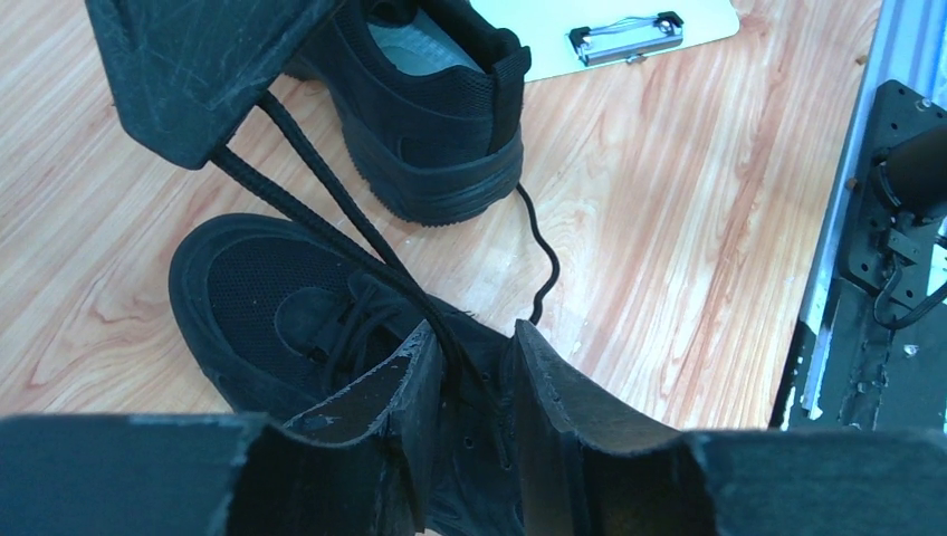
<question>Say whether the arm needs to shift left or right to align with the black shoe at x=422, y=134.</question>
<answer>left</answer>
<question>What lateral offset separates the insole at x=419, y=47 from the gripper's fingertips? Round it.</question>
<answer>left by 3cm</answer>
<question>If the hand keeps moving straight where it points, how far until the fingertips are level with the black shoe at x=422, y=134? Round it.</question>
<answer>11cm</answer>
